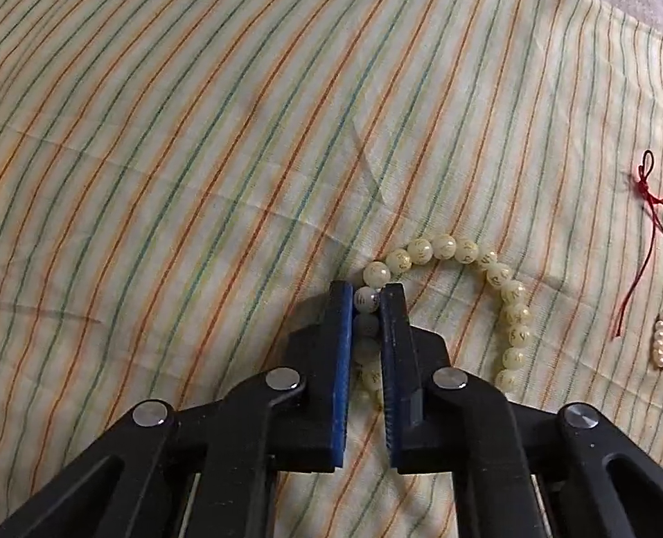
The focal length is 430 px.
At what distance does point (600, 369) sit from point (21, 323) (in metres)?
0.200

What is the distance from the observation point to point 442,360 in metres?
0.092

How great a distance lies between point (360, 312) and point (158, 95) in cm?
9.6

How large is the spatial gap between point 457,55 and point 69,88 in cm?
14.6

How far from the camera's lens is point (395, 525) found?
11.8cm

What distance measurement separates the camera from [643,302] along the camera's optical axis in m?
0.136

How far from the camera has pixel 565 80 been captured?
145 millimetres

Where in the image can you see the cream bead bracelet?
[490,296]

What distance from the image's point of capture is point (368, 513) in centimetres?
11.8

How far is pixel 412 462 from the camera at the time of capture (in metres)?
0.074

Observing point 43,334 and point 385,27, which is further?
point 385,27

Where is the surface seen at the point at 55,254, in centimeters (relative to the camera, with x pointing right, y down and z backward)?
(-8.9, 0.0, -11.8)

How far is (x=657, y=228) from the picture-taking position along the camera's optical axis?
14.1 cm

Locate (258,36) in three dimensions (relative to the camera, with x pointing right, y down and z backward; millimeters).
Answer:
(-27, -80, -132)

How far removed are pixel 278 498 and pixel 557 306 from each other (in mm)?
109

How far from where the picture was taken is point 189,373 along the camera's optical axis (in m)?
0.119

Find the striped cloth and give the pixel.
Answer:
(195, 82)
